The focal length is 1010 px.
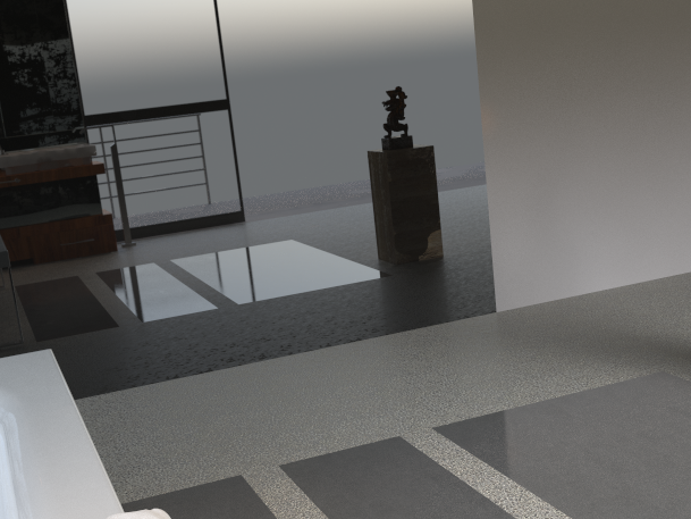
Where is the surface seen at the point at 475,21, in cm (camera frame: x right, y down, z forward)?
(59, -107, 457)

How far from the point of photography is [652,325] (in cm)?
430

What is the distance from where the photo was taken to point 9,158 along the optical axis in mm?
3915

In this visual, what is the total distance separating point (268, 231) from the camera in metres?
4.34

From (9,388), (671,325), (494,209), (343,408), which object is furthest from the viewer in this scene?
(494,209)

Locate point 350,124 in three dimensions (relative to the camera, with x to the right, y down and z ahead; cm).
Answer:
(2, -59, 441)

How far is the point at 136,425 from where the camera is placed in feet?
12.2

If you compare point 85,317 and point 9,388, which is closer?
point 9,388

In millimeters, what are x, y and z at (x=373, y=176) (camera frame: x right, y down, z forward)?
(126, -367, 4483)

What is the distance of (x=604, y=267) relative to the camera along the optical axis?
4.99 metres

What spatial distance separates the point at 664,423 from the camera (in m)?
3.18

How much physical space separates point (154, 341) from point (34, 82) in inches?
45.1

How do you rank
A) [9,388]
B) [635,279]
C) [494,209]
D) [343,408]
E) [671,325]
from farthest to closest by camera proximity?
[635,279], [494,209], [671,325], [343,408], [9,388]

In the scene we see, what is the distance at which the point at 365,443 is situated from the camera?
3286 mm

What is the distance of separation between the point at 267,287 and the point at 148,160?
29.4 inches

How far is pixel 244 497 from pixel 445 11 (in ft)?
8.17

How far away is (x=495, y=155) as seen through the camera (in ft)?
15.4

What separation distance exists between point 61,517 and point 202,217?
260 centimetres

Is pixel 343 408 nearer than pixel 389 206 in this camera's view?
Yes

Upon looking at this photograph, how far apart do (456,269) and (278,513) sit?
2.11 m

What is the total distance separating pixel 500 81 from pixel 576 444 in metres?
2.09

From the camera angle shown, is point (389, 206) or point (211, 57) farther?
point (389, 206)

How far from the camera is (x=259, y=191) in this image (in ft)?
14.1
